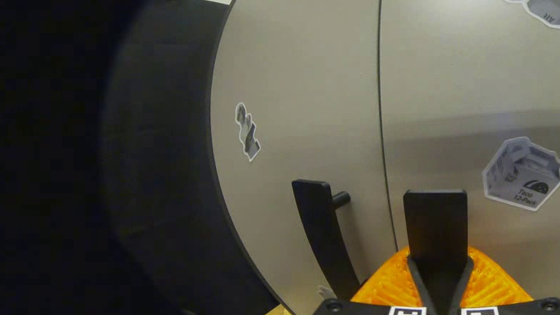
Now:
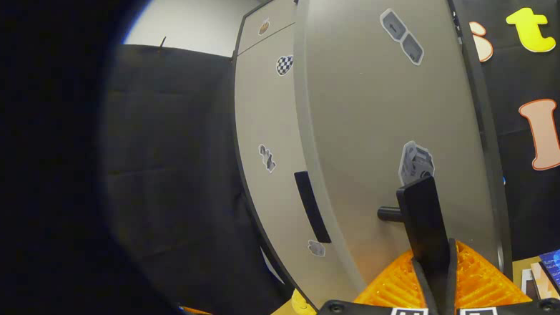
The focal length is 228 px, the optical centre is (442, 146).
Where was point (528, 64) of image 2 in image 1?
out of view
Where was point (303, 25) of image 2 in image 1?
moved
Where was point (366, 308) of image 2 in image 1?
on the gripper
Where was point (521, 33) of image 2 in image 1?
out of view
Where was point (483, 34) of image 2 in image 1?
out of view
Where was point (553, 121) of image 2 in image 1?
out of view
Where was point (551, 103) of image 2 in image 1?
out of view
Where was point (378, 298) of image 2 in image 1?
on the gripper
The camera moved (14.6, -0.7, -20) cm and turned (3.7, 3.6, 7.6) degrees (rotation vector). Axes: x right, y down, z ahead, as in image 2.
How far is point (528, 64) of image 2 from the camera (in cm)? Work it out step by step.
Match in image 1: out of view, so can't triangulate
Depth ~ 86.4 cm
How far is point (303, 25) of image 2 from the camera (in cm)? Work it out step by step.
Match in image 1: it moved, so can't triangulate
Depth ~ 9.4 cm
